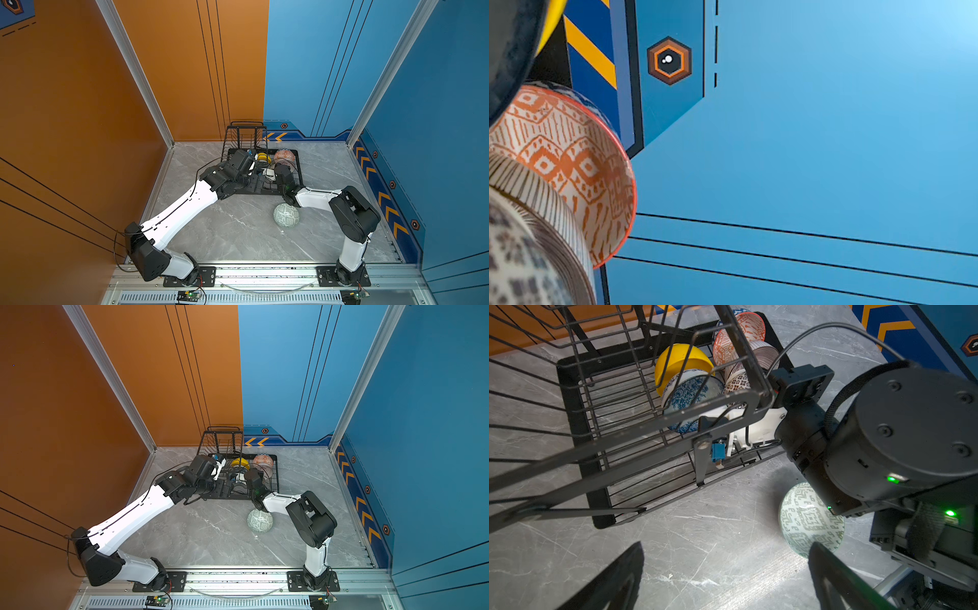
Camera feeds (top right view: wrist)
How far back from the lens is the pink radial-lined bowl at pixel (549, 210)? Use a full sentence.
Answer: The pink radial-lined bowl at pixel (549, 210) appears at a camera distance of 13.0 cm.
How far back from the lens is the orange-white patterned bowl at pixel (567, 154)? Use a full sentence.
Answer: The orange-white patterned bowl at pixel (567, 154) appears at a camera distance of 24.8 cm.
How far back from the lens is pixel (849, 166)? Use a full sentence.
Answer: Pixel (849, 166) appears at a camera distance of 47.0 cm.
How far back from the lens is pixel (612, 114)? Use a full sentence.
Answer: Pixel (612, 114) appears at a camera distance of 44.0 cm.
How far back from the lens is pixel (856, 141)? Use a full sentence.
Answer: Pixel (856, 141) appears at a camera distance of 45.5 cm.
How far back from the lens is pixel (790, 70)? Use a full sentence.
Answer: Pixel (790, 70) appears at a camera distance of 41.7 cm.
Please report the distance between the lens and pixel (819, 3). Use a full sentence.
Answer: The z-distance from the camera to pixel (819, 3) is 38.6 cm.
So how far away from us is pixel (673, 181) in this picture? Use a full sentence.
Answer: The depth of pixel (673, 181) is 48.6 cm.
